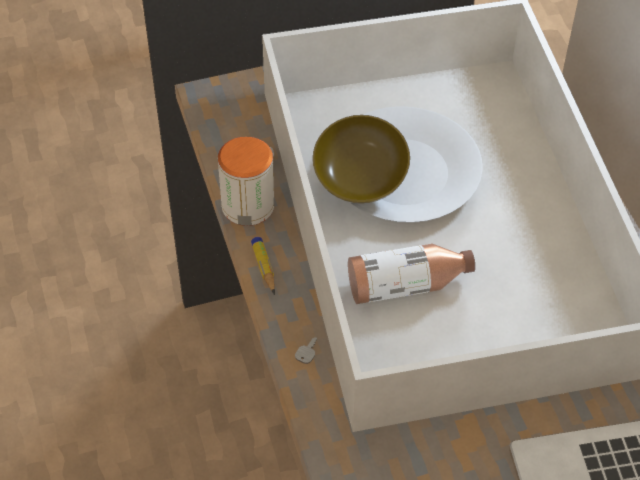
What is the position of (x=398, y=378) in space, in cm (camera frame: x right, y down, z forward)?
(9.2, 16.3, 149.4)

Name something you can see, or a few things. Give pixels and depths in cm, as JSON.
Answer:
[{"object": "bottle", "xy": [405, 271], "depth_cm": 165.0}, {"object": "bowl", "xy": [361, 158], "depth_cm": 180.2}]

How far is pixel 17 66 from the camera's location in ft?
10.169

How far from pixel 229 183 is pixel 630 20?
68.6cm

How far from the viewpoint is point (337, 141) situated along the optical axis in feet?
5.914

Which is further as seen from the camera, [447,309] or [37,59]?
[37,59]

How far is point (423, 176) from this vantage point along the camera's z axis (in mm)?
1823

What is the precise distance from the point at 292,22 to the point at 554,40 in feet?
4.014

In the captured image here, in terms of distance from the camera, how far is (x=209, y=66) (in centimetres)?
214.9

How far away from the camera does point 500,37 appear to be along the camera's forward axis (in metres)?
1.934

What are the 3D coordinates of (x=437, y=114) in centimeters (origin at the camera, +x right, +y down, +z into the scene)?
(17.3, -18.5, 187.2)

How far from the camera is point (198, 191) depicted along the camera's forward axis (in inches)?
93.89

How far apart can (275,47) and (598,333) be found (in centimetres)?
65.1

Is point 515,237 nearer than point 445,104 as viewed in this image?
Yes

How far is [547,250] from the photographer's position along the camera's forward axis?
174.6 cm

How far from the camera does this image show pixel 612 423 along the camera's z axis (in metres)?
1.581

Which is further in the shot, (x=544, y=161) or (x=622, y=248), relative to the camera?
(x=544, y=161)

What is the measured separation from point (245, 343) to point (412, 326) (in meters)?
0.979
